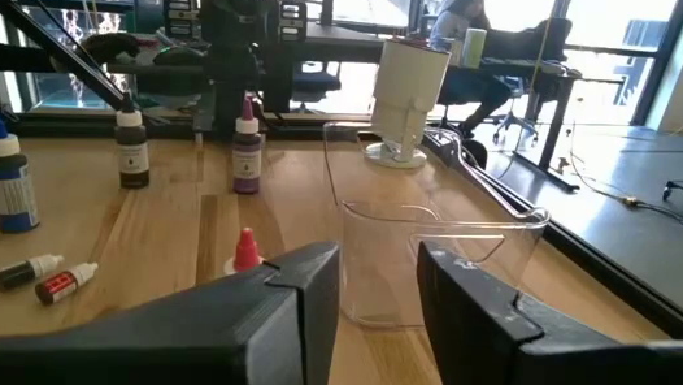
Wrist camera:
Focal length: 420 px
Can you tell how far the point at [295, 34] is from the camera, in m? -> 0.585m from the camera.
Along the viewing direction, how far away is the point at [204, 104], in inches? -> Depth: 31.9in.
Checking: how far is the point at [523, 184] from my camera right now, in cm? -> About 296.8cm.
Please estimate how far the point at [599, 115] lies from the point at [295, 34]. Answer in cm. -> I'd say 485.4cm.
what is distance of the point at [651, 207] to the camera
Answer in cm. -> 277.6cm from the camera.
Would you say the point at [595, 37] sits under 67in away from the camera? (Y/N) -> N
